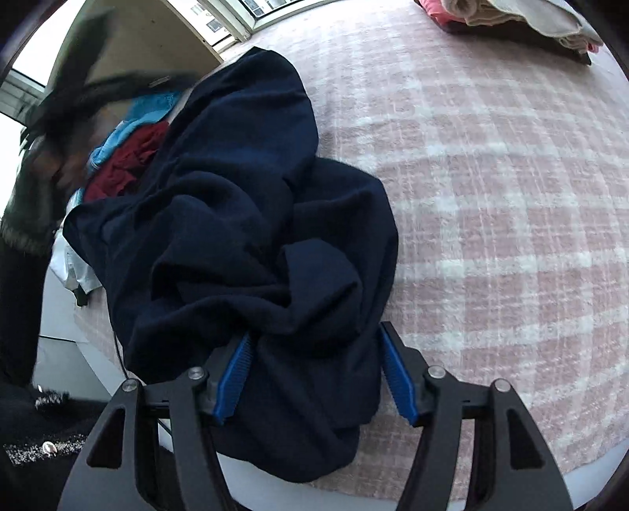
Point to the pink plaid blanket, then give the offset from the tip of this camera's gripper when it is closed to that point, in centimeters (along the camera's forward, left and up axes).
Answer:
(491, 197), offset (1.2, -13.2, 8.5)

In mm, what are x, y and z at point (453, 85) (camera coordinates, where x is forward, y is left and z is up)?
(172, -146, 186)

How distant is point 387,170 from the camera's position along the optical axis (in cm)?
18.5

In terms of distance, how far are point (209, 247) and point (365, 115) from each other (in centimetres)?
19.8

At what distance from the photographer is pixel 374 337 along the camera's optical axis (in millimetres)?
123

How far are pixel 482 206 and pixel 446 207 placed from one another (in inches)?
1.18

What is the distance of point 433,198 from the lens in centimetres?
16.3

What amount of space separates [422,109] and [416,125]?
0.025 m

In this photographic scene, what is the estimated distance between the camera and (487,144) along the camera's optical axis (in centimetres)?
14.9

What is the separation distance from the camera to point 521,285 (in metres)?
0.120

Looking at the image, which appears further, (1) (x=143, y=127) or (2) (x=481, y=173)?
(1) (x=143, y=127)

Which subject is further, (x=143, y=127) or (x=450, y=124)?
(x=143, y=127)

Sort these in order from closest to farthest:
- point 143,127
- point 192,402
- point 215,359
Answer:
point 192,402 → point 215,359 → point 143,127

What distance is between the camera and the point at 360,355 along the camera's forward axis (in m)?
0.114

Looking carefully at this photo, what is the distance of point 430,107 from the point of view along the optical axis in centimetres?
17.9

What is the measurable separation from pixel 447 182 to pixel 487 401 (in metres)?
0.156

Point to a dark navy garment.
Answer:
[244, 220]

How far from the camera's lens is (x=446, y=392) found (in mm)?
65

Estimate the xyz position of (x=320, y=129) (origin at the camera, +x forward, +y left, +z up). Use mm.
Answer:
(228, -6, 140)
